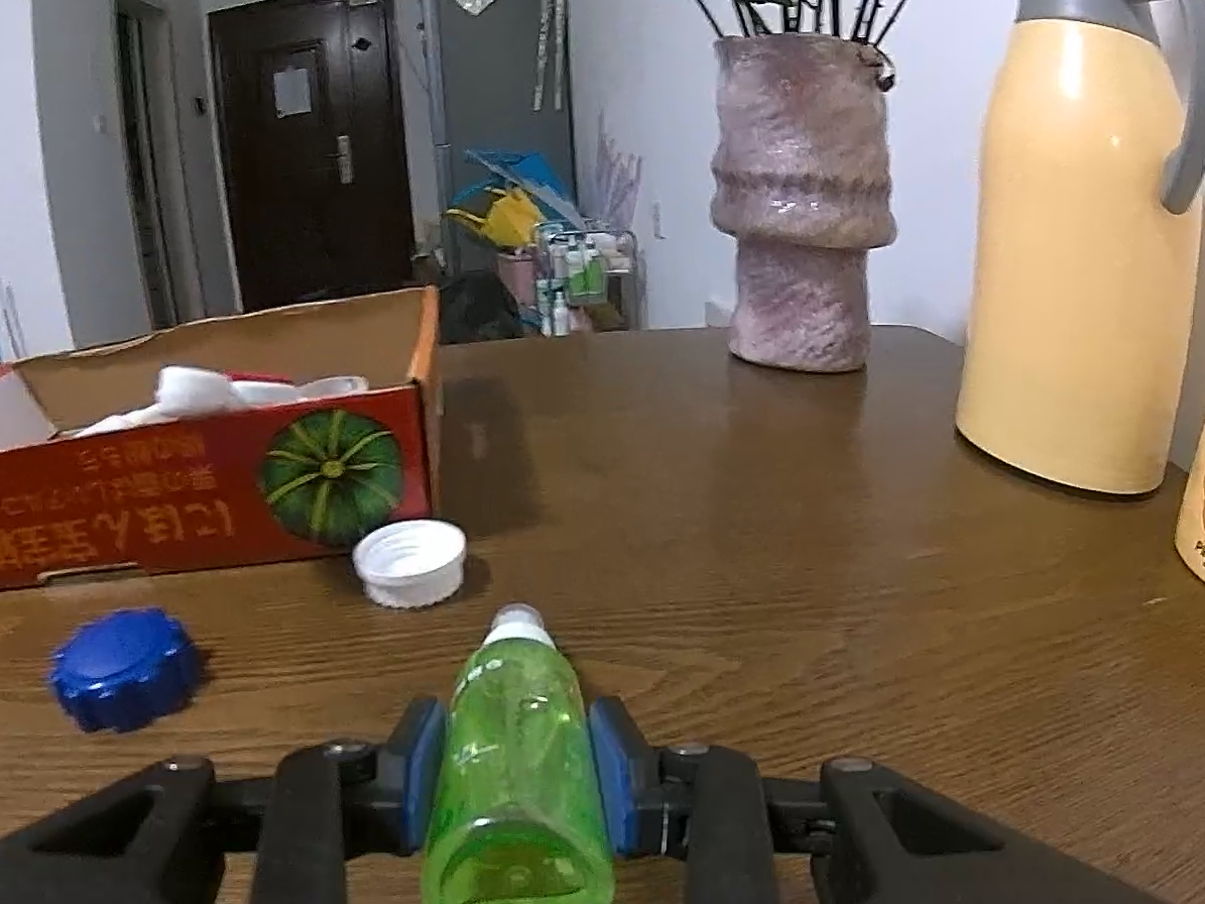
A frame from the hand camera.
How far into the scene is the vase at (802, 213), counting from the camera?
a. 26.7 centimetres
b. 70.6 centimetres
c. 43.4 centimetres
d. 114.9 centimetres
c
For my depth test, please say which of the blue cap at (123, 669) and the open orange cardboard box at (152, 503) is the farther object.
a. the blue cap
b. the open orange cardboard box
b
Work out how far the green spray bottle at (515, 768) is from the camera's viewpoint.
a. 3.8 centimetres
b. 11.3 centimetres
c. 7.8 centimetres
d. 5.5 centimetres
b
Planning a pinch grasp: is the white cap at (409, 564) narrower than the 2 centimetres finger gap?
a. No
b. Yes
a
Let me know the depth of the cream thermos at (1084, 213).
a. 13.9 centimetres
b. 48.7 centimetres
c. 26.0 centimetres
c
